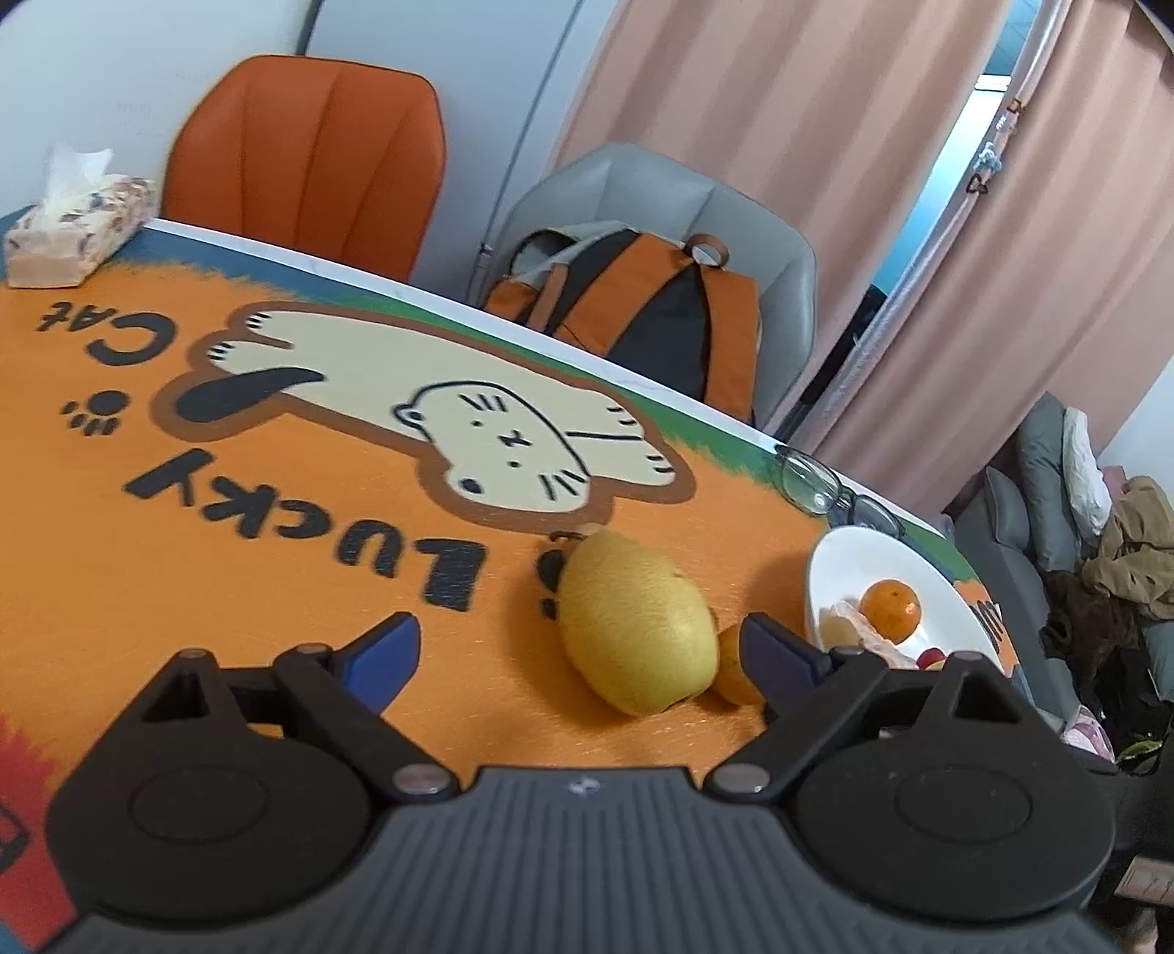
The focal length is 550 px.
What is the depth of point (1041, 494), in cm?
147.9
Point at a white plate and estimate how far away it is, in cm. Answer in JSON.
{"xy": [850, 558], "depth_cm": 32.5}
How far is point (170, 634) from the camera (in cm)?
16.1
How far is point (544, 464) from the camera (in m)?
0.323
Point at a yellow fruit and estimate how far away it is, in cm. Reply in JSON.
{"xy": [890, 604], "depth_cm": 29.5}
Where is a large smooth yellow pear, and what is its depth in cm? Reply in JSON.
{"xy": [633, 621], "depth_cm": 19.4}
